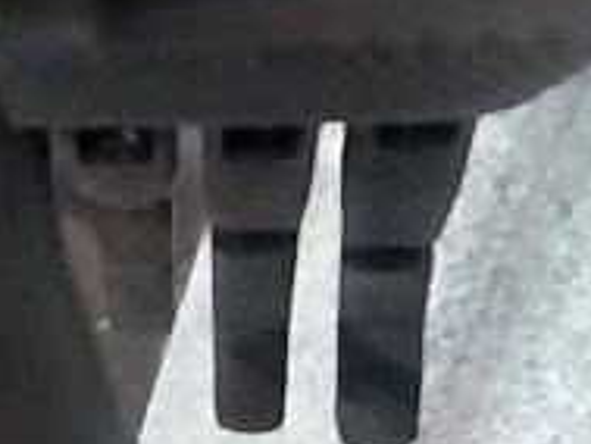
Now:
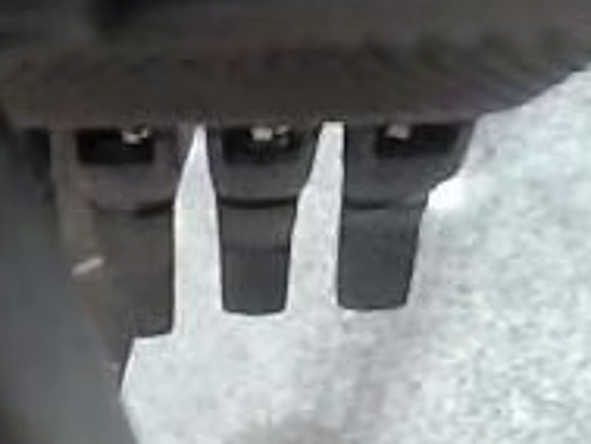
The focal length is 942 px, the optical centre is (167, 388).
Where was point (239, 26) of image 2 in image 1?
on the gripper
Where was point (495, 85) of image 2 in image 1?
on the gripper
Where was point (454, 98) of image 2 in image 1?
on the gripper
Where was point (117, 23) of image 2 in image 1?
on the gripper
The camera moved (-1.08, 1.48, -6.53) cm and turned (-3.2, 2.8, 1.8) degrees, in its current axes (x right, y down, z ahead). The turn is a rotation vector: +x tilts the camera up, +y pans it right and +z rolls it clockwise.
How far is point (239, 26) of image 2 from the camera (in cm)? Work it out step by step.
Same point in image 1: it moves with the camera, so can't triangulate
Depth by eye ≈ 5.5 cm
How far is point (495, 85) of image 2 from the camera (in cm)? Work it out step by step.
Same point in image 1: it moves with the camera, so can't triangulate
Depth by eye ≈ 6.3 cm
